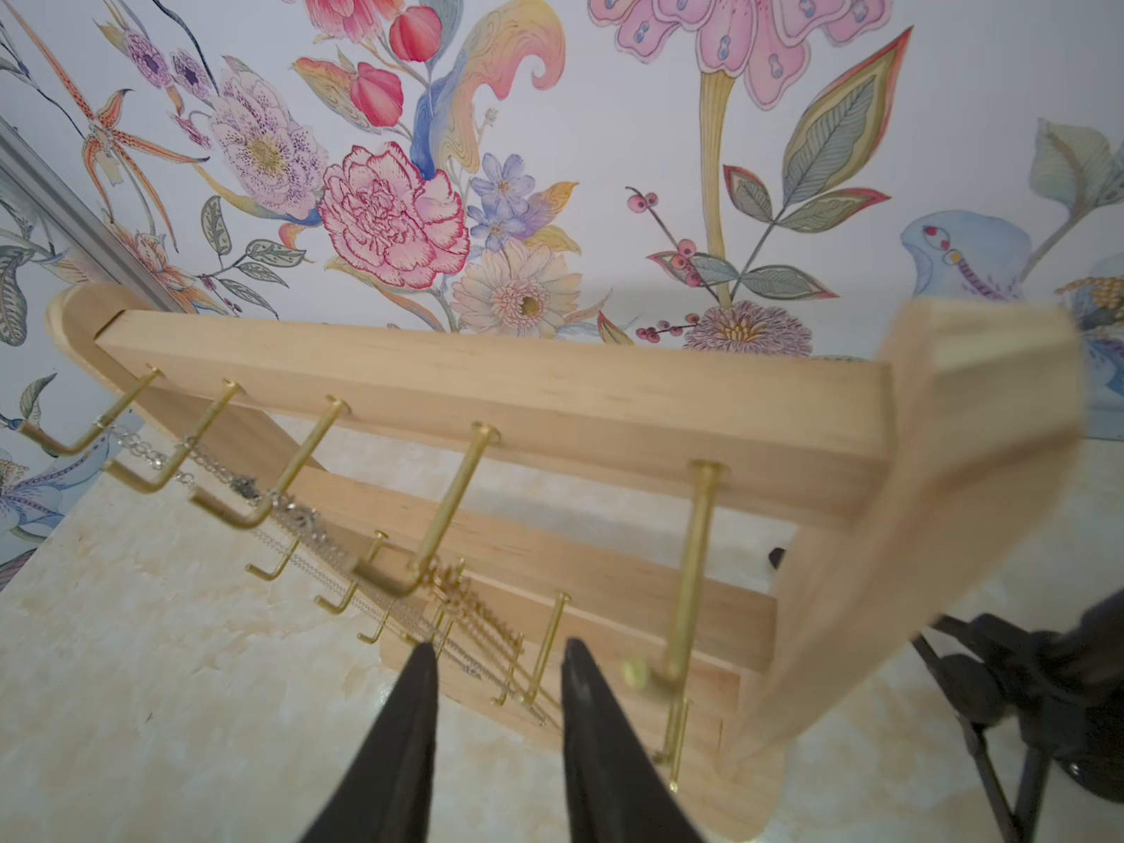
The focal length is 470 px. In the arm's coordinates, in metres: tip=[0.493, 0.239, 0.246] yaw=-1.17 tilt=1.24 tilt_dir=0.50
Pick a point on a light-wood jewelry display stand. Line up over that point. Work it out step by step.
Light-wood jewelry display stand: at (913, 452)
Where the gripper would land: (623, 809)
Error right in the picture ≈ 0.064 m
Error up in the picture ≈ 0.004 m
Picture right, in the arm's axes = (cos(yaw), sin(yaw)) = (cos(-1.17), sin(-1.17)) = (0.390, -0.921)
Picture up, in the arm's axes = (-sin(yaw), cos(yaw)) = (0.921, 0.390)
Move = error right * picture right + error up * picture up = 0.064 * (0.390, -0.921) + 0.004 * (0.921, 0.390) = (0.029, -0.057) m
New position = tip + move = (0.493, 0.239) + (0.029, -0.057) = (0.522, 0.182) m
Length of the move = sqrt(0.029^2 + (-0.057)^2) = 0.064 m
Lined up before moving (within 0.02 m)? 0.064 >= 0.02, so no
